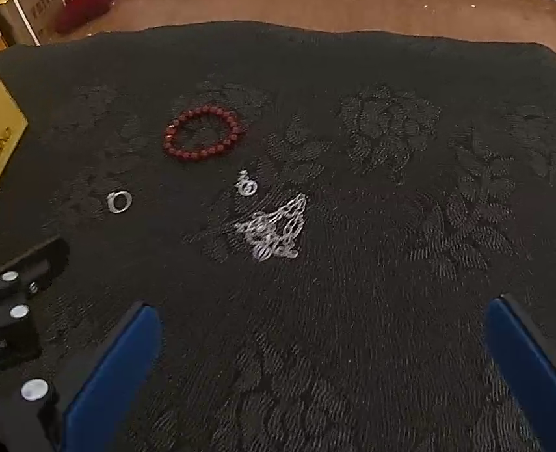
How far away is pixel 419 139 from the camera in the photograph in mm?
319

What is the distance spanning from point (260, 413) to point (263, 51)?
13.49 inches

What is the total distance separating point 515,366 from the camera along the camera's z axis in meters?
0.09

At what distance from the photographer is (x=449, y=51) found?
375mm

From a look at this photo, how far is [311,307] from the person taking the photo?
0.860ft

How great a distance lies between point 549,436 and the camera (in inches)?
2.49

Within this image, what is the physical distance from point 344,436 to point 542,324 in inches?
6.21

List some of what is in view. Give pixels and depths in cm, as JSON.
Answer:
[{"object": "cloth", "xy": [388, 417], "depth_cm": 22.2}]

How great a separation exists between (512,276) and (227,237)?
0.21m

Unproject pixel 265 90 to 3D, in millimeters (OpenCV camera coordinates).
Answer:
(-13, -128, 364)

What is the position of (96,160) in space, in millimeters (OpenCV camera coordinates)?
(-172, -58, 345)

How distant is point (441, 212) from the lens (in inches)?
11.18

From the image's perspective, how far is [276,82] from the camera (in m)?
0.37

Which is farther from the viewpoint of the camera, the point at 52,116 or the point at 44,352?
the point at 52,116

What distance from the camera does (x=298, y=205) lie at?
299mm

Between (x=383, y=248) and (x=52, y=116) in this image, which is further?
(x=52, y=116)

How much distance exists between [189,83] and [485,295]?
33.2cm

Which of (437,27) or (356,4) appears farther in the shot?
(356,4)
